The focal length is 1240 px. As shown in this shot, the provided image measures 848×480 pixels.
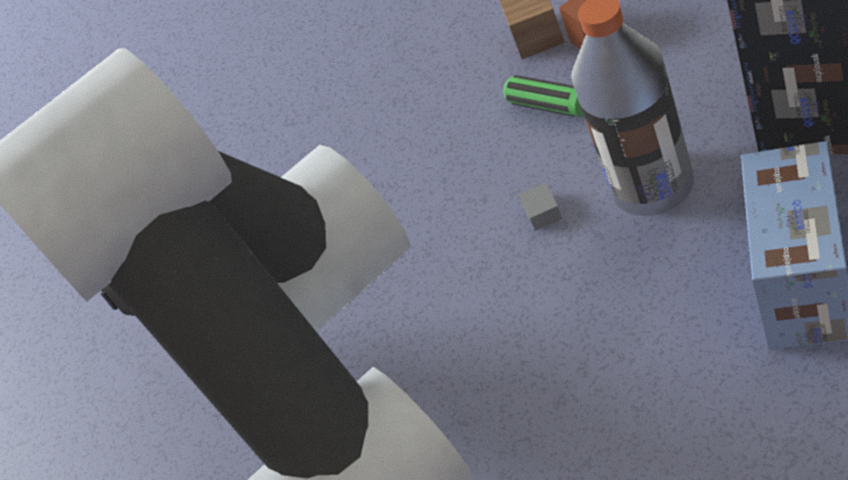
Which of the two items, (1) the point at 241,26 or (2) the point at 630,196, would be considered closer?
(2) the point at 630,196

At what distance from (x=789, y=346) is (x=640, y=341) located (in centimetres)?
10.7

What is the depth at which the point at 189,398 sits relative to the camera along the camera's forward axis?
103.4 cm

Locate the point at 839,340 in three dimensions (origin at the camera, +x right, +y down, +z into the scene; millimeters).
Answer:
(287, 70, 861)

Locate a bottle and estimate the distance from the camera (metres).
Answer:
(630,113), 0.908 metres

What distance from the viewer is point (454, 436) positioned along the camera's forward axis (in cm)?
92.1

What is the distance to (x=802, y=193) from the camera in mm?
850

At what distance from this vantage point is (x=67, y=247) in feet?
1.957

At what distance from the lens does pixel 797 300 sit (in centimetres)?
83.1

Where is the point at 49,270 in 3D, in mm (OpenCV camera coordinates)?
(-361, 29, 1200)

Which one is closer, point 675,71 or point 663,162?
point 663,162

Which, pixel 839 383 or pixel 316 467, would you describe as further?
pixel 839 383

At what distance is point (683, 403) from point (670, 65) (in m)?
0.347

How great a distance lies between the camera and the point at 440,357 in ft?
3.190

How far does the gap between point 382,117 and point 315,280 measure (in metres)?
0.447

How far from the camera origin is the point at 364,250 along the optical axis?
0.766 metres

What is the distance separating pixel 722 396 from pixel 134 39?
0.832 meters

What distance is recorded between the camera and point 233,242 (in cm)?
65.2

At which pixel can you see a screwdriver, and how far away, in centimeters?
(542, 95), 109.0 centimeters
